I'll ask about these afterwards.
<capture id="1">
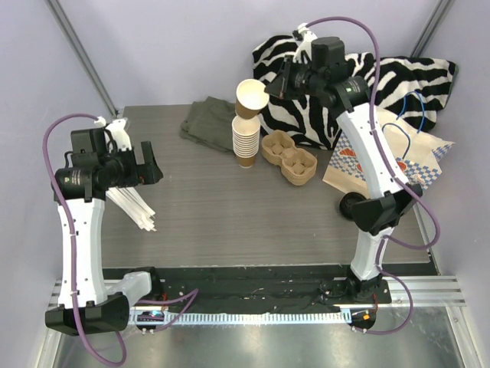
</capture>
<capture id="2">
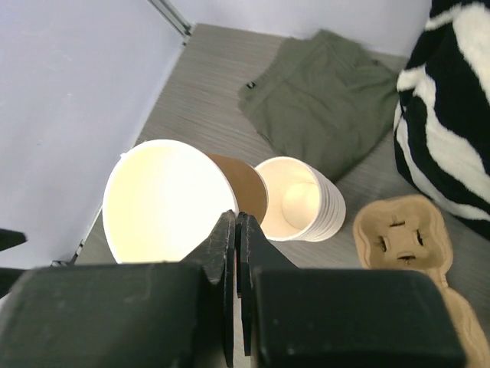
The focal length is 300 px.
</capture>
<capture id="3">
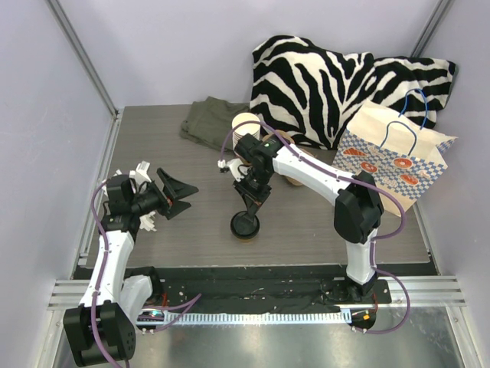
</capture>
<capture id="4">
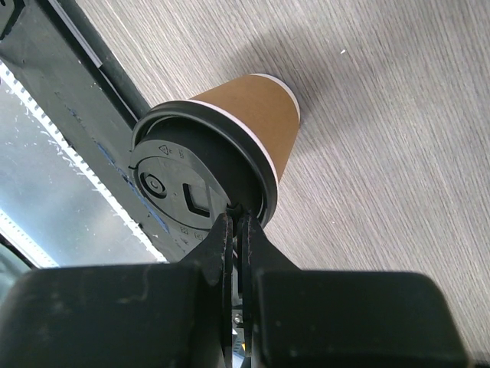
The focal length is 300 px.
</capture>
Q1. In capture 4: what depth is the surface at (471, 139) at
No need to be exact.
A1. 19 centimeters

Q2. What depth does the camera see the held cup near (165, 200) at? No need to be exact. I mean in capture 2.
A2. 19 centimeters

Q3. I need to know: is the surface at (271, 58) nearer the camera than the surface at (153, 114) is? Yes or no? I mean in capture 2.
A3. yes

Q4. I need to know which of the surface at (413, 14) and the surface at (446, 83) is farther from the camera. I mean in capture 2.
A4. the surface at (413, 14)

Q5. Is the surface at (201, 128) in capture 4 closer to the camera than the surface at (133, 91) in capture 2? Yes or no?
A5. yes

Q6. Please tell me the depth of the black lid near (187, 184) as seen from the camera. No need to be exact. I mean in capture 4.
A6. 15 centimeters

